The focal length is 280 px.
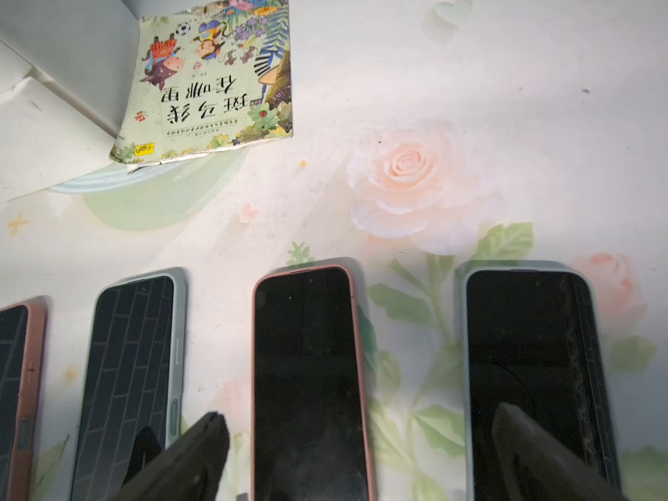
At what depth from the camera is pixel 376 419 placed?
17.2 cm

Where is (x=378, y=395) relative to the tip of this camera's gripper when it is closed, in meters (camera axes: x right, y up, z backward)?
(0.022, -0.033, -0.083)

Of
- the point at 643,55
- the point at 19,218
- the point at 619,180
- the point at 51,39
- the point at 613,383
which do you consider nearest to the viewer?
the point at 613,383

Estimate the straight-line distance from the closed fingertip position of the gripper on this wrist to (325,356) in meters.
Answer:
0.093

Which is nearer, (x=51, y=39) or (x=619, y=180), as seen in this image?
(x=619, y=180)

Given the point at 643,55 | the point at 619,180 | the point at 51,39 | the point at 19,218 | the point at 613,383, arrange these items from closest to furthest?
1. the point at 613,383
2. the point at 619,180
3. the point at 643,55
4. the point at 51,39
5. the point at 19,218

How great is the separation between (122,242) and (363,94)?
0.835ft

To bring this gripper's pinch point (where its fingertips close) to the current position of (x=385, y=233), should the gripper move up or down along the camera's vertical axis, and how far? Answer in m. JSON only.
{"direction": "up", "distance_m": 0.065}

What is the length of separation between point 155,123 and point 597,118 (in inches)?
15.36

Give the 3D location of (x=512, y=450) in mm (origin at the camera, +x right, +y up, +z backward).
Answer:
(54, -56, -79)

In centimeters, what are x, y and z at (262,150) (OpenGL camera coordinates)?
(-6.4, 8.5, -26.8)

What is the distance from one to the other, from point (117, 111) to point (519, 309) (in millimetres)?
382

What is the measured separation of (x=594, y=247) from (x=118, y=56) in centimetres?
45.1

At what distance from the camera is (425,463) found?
0.519 feet

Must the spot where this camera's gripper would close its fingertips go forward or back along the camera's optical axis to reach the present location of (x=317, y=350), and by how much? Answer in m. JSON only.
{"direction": "forward", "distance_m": 0.094}

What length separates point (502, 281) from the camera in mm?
170

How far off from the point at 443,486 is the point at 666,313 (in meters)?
0.161

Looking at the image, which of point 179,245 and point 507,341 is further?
point 179,245

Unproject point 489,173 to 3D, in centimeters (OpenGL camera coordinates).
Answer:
(11.9, 5.4, -20.6)

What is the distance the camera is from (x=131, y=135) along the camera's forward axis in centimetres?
30.1

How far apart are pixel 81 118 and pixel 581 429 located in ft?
1.372

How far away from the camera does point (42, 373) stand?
0.812ft

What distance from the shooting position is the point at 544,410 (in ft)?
0.471

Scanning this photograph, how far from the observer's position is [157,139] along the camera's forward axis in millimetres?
295

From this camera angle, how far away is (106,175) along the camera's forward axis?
0.310 meters

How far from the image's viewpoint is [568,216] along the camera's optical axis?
0.182m

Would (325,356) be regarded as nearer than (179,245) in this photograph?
Yes
